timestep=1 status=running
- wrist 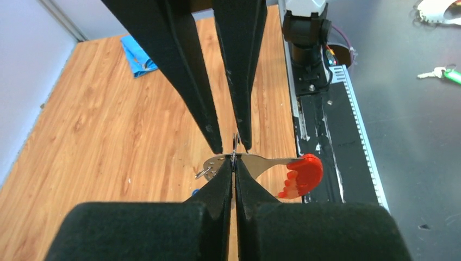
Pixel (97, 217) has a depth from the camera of 1.3 inches.
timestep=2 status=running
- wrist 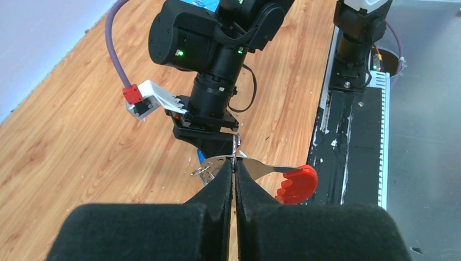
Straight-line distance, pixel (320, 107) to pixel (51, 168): 22.4 inches.
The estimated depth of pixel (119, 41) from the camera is 26.5 inches.
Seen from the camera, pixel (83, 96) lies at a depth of 22.7 inches.
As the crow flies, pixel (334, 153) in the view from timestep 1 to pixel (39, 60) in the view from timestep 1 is 34.4 inches.
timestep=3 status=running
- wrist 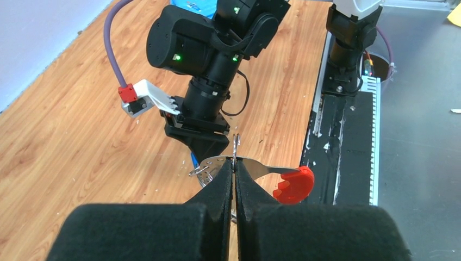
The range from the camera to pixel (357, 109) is 18.7 inches.
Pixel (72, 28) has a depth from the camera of 27.9 inches.
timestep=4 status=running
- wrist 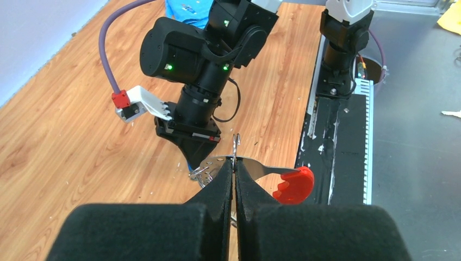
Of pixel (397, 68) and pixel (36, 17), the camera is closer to pixel (397, 68).
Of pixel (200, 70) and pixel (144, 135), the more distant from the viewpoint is pixel (144, 135).
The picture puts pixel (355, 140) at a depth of 17.6 inches.
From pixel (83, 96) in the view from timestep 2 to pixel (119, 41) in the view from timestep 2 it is 8.1 inches.
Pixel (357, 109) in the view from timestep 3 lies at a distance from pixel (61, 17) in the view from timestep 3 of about 32.5 inches.
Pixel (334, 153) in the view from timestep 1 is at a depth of 17.1 inches.
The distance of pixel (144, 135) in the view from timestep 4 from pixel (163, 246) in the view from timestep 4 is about 19.6 inches.
